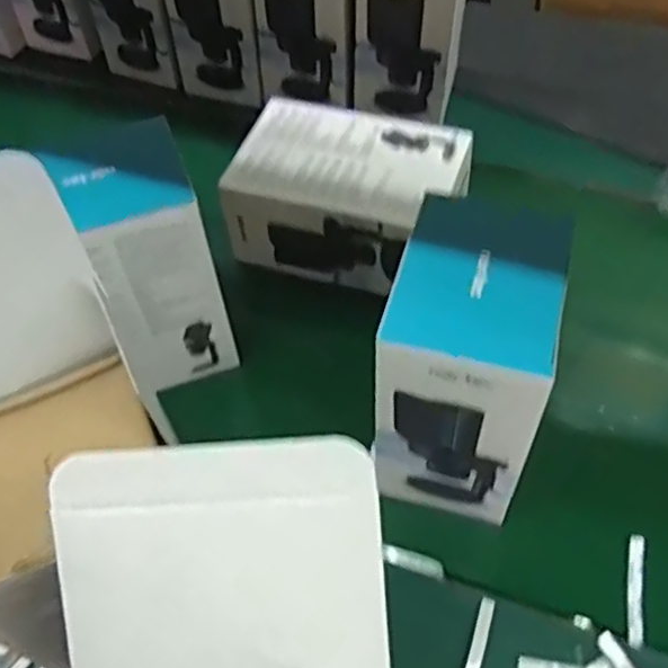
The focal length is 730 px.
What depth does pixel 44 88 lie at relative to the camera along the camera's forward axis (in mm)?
1132

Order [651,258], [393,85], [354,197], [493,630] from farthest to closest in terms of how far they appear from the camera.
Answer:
[651,258]
[393,85]
[354,197]
[493,630]

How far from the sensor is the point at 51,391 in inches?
18.28

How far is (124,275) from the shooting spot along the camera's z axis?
597mm

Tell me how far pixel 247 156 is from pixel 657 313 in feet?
3.849

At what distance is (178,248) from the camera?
23.57 inches

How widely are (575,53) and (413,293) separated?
0.890 m

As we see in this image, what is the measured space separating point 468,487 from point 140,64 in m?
0.758

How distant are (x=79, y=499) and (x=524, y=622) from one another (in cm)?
40.4

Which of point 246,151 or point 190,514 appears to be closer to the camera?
point 190,514

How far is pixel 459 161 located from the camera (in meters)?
0.752

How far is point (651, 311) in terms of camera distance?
1618mm

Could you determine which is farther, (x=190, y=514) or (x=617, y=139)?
(x=617, y=139)

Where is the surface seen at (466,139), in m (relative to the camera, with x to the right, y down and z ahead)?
(0.140, -0.205, 0.771)

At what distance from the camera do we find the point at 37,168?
0.404m

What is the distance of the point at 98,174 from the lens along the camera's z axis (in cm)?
59.0

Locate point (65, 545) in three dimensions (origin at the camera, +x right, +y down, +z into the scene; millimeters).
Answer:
(-120, 95, 329)

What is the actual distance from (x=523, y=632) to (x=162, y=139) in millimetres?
504

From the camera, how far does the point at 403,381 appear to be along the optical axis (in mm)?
508

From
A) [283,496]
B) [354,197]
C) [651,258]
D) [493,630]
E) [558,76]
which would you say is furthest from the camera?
[651,258]

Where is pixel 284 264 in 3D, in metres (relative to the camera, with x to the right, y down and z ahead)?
(-0.055, -0.077, 0.808)

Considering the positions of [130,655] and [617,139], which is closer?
[130,655]

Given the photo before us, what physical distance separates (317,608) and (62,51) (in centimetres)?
103.3
